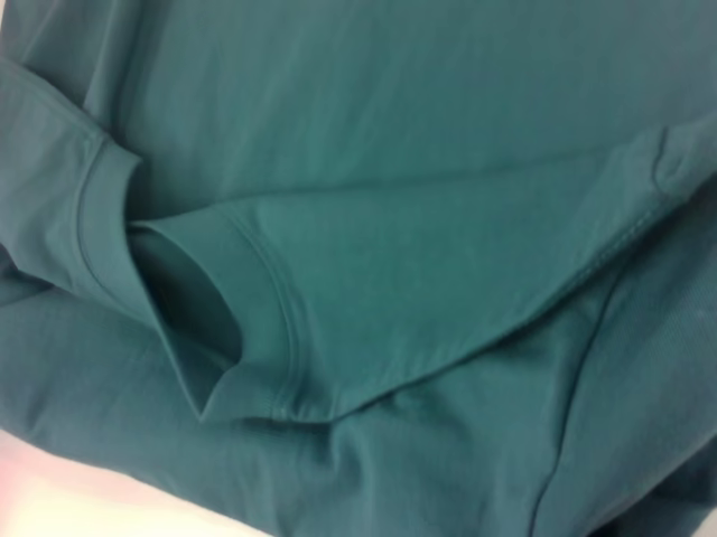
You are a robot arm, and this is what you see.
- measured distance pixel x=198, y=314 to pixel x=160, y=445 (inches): 2.2
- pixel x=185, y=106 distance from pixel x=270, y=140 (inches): 2.5
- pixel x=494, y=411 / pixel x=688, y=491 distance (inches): 2.2
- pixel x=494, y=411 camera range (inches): 8.4
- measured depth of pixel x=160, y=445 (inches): 11.2
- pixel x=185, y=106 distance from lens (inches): 13.1
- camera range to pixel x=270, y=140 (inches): 11.6
